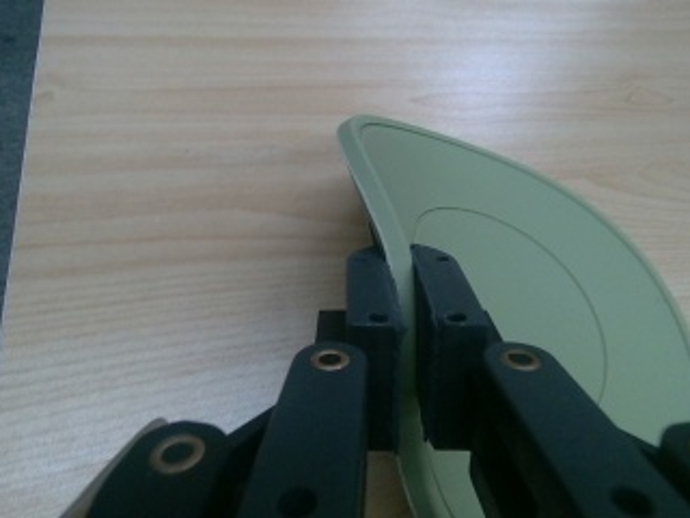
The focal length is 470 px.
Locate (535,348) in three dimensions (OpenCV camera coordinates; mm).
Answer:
(31, 15, 76)

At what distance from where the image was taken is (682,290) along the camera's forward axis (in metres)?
0.189

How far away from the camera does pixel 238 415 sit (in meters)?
0.139

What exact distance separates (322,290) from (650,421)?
4.40 inches

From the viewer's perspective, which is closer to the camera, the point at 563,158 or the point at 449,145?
the point at 449,145

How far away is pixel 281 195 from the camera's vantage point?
18.2 cm

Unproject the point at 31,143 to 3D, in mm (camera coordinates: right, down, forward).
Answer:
(-119, -44, 177)

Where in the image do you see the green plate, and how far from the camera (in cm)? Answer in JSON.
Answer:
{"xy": [540, 281], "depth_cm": 16.6}

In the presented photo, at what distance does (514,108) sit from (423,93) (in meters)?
0.046

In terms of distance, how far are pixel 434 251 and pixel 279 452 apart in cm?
6.8

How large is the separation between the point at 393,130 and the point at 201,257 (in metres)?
0.084

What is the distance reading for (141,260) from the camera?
0.160m

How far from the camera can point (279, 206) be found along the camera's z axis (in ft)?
0.590

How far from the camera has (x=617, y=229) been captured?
184 millimetres

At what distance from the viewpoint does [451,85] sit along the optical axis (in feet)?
0.764

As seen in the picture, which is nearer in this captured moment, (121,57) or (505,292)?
(505,292)

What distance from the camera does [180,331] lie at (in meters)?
0.150

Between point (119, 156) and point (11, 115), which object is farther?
point (11, 115)
